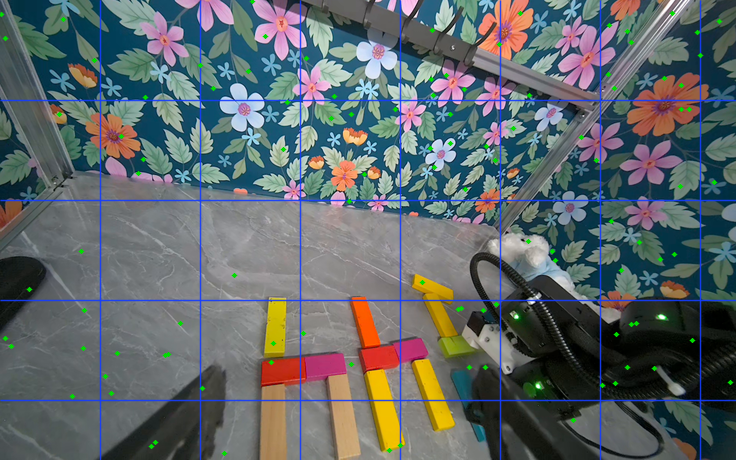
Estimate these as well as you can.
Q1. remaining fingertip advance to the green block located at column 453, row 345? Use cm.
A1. 26.8 cm

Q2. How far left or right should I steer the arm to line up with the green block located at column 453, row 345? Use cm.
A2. right: 17.9 cm

